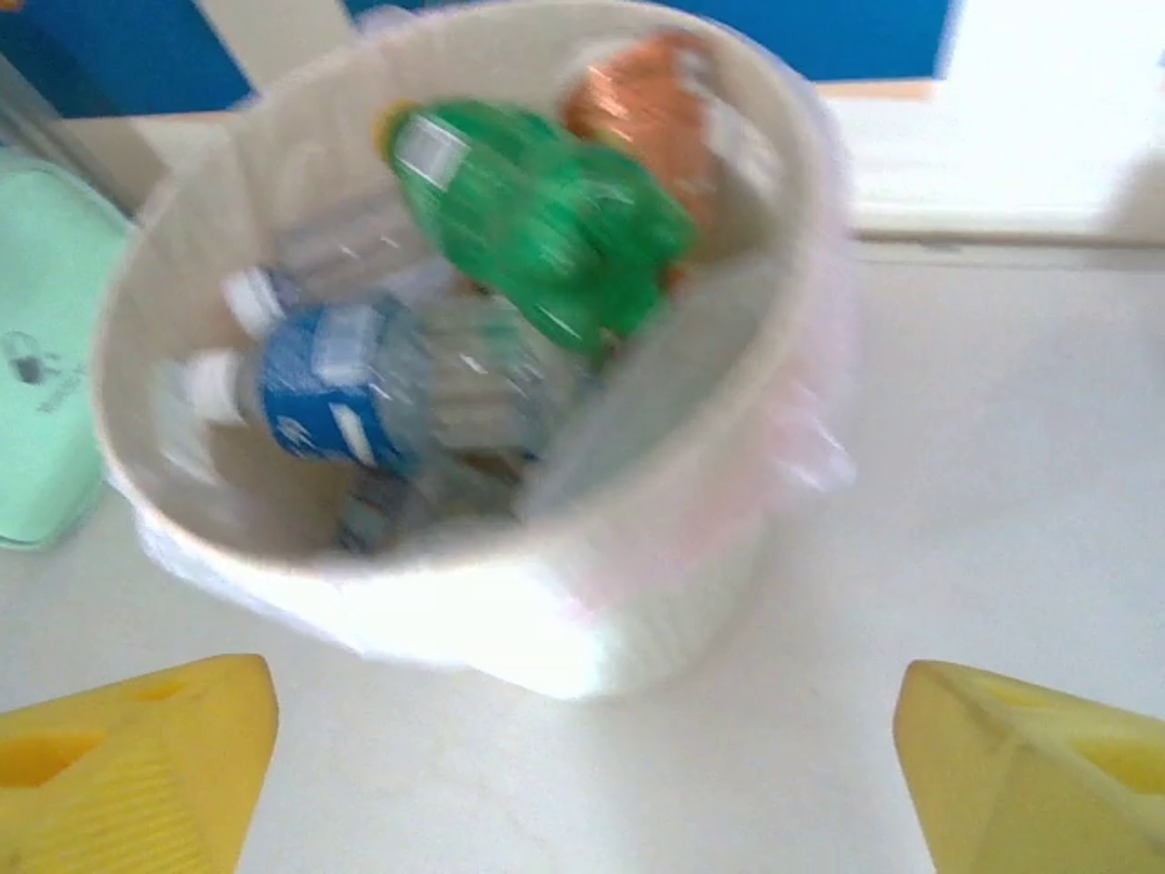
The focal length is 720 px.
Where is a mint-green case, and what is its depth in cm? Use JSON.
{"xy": [62, 237], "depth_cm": 52.0}
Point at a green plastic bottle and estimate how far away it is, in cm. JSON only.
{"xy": [543, 213], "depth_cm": 20.7}
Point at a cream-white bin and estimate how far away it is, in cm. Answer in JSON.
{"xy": [592, 599], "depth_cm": 19.9}
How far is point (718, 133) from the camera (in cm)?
27.0
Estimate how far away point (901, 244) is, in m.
0.566
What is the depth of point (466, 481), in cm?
26.2
